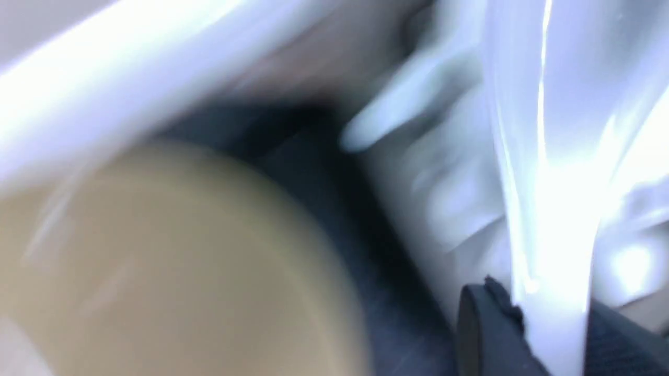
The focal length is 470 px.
spatial distance the spot at (220, 356) to the spot at (391, 80) (millimetres) = 182
the spot at (66, 324) distance from the spot at (482, 279) (millimetres) = 231
direct distance the spot at (408, 185)–the spot at (473, 289) (millimetres) = 169
